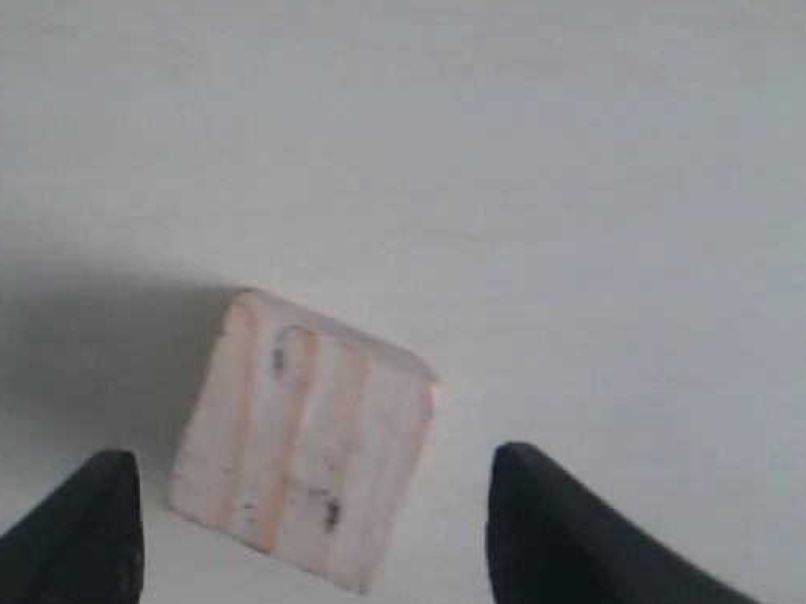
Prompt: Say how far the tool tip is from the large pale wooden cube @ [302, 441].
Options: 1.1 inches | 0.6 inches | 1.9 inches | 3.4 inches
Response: 1.9 inches

